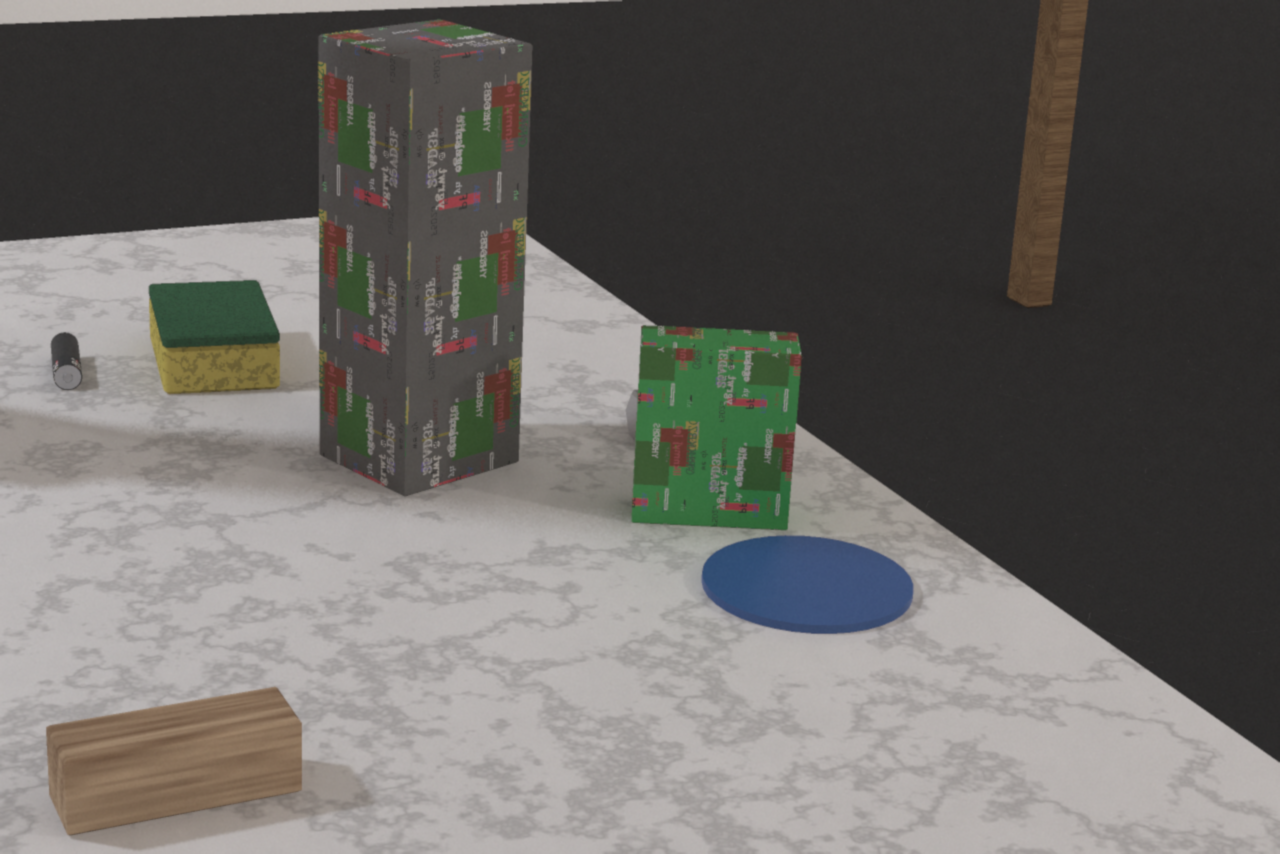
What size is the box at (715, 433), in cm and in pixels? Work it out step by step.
Actual size ≈ 8.9 cm
Opposite edges: (711, 526), (721, 329)
Size in the image = √((721 - 711)² + (526 - 329)²) = 197 px
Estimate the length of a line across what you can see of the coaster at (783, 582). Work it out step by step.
Actual size ≈ 8.9 cm
Opposite edges: (702, 575), (912, 594)
Size in the image = √((912 - 702)² + (594 - 575)²) = 211 px
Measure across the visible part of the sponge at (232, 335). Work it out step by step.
Actual size ≈ 6.7 cm
Opposite edges: (151, 339), (279, 334)
Size in the image = √((279 - 151)² + (339 - 334)²) = 128 px
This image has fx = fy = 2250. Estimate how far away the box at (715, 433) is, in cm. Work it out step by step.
Depth = focal length × actual size / size in the image = 2250 × 8.9 / 197 = 101.6 cm
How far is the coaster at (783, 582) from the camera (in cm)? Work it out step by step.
Depth = focal length × actual size / size in the image = 2250 × 8.9 / 211 = 94.9 cm
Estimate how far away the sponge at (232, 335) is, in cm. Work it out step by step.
Depth = focal length × actual size / size in the image = 2250 × 6.7 / 128 = 117.8 cm
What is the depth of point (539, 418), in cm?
113.3
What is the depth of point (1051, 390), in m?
3.151
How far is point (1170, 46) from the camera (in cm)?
555.3
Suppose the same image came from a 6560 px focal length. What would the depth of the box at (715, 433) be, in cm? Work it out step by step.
Depth = focal length × actual size / size in the image = 6560 × 8.9 / 197 = 296.4 cm
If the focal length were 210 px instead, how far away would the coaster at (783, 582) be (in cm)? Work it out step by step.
Depth = focal length × actual size / size in the image = 210 × 8.9 / 211 = 8.9 cm
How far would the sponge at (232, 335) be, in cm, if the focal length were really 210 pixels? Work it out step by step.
Depth = focal length × actual size / size in the image = 210 × 6.7 / 128 = 11.0 cm
